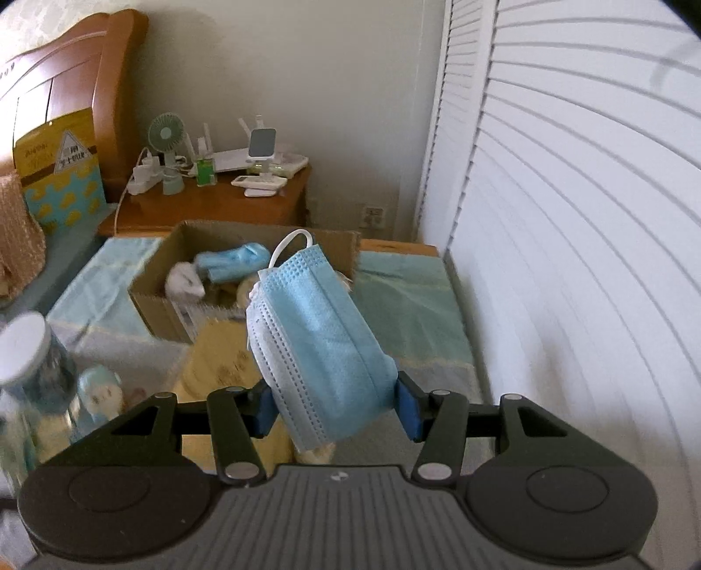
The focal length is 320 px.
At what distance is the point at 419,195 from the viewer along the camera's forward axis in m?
0.916

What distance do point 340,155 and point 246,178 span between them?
317 mm

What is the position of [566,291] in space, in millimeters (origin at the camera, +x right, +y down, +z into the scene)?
(165, -7, 196)

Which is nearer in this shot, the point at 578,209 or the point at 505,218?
the point at 578,209

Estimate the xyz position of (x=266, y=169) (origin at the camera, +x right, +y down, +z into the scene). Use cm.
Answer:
(-18.7, -33.4, 77.0)

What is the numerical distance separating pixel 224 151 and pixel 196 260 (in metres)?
0.712

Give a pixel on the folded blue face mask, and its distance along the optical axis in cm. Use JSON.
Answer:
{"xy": [320, 346], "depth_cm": 12.3}

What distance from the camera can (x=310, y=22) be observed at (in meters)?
0.640

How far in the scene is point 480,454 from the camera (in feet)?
0.800

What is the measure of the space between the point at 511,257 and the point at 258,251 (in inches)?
10.67

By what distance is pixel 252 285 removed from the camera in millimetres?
352

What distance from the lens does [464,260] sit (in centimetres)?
43.3

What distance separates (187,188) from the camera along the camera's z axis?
76.0 centimetres

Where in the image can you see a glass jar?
(39, 364)

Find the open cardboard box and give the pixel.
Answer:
(162, 297)

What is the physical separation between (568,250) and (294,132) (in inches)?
34.07

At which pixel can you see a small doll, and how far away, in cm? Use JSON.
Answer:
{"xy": [101, 394], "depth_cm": 22.8}

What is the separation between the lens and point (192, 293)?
324 mm

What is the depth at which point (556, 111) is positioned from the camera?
0.624ft

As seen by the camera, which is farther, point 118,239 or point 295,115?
point 295,115

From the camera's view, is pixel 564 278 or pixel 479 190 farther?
pixel 479 190
